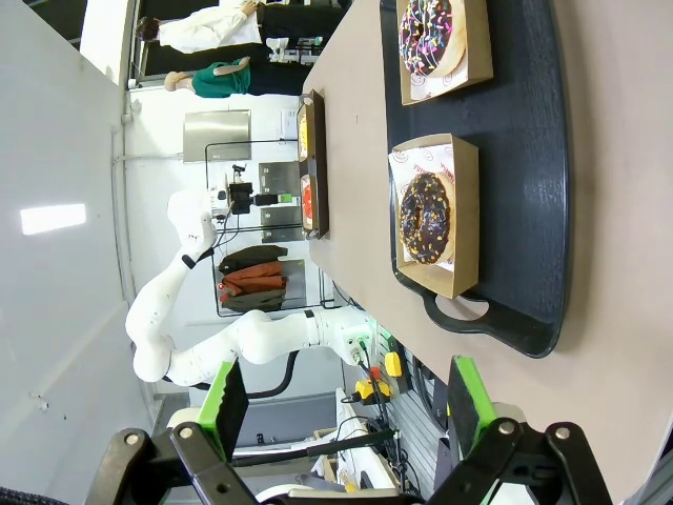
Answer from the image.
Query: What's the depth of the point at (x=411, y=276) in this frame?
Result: Estimated at 41.4 cm.
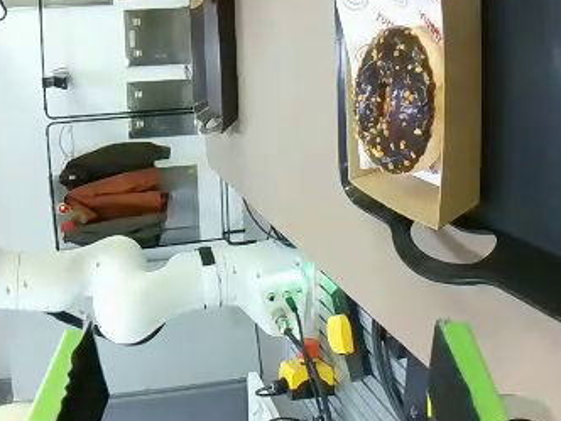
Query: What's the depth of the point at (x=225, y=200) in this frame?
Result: Estimated at 457.2 cm.
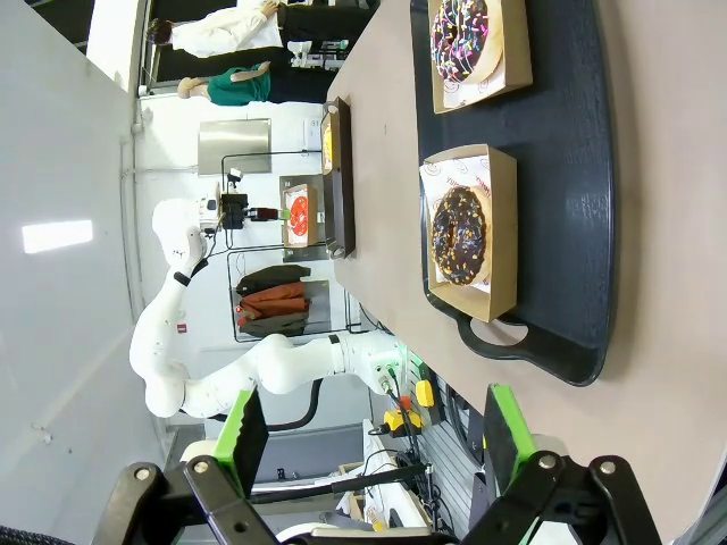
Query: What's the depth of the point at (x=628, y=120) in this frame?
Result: Estimated at 20.1 cm.
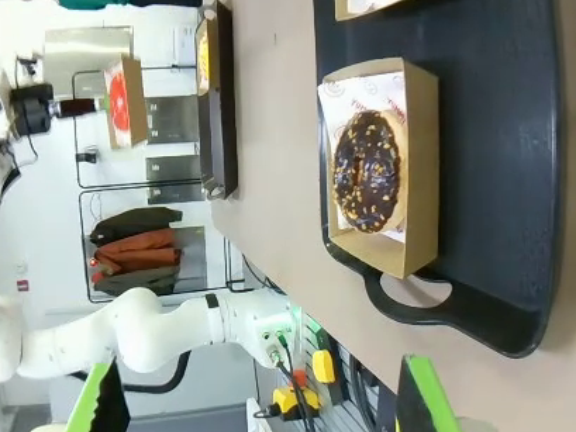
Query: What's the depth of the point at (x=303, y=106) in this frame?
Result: Estimated at 59.8 cm.
